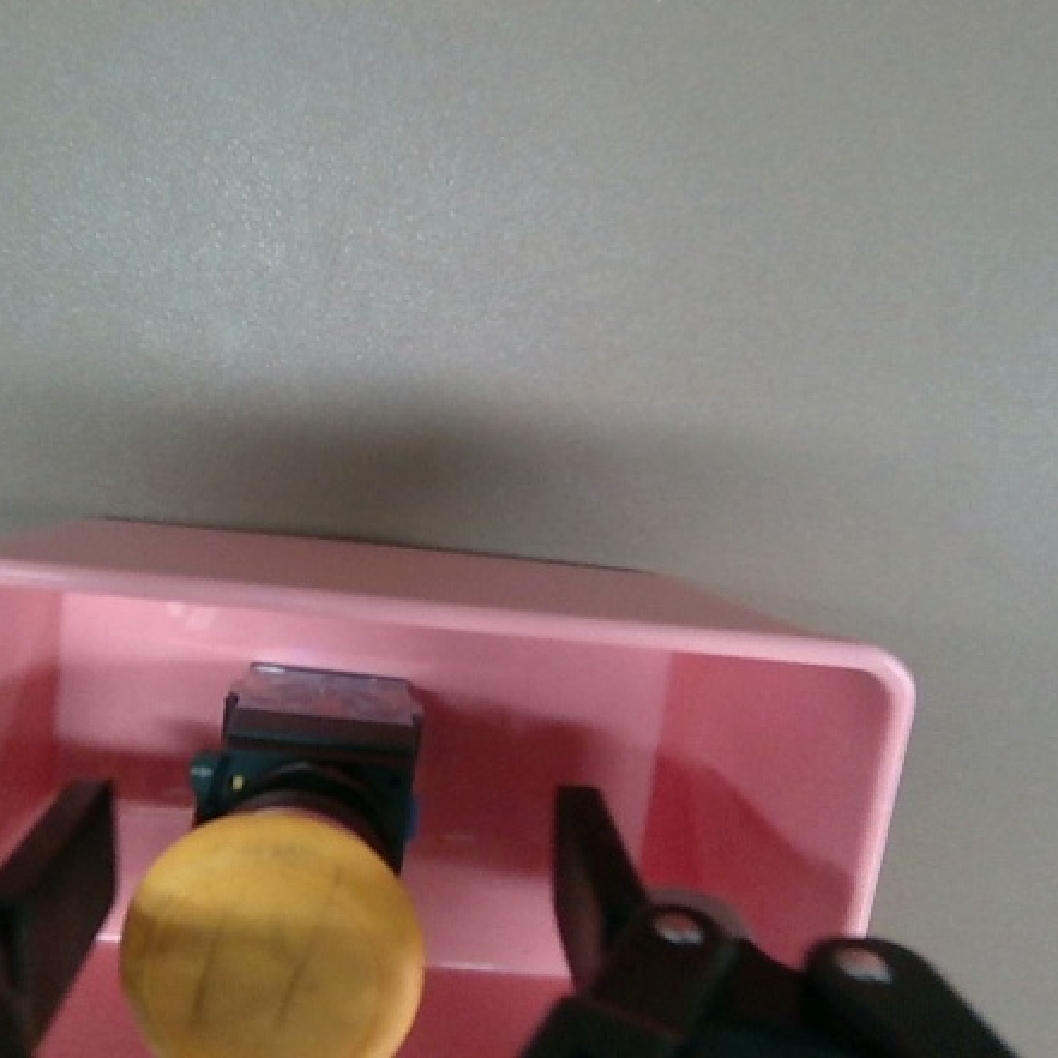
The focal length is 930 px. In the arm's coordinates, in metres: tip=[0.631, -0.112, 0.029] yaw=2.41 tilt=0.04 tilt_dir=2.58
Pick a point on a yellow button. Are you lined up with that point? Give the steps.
Yellow button: at (272, 946)
Spot straight below the gripper: (340, 823)
Offset right in the picture ~ -0.007 m
Offset up in the picture ~ 0.011 m (measured parallel to the ground, though from here the point appears below the landing spot)
Picture right, in the arm's axes = (cos(yaw), sin(yaw)) = (cos(2.41), sin(2.41)) = (-0.744, 0.668)
Picture up, in the arm's axes = (-sin(yaw), cos(yaw)) = (-0.668, -0.744)
Move = offset right * picture right + offset up * picture up = -0.007 * (-0.744, 0.668) + 0.011 * (-0.668, -0.744) = (-0.002, -0.013) m
Goal = tip + move = (0.631, -0.112) + (-0.002, -0.013) = (0.629, -0.125) m
Length of the move = sqrt((-0.002)**2 + (-0.013)**2) = 0.013 m
Lined up (within 0.02 m)? 0.013 < 0.02, so yes
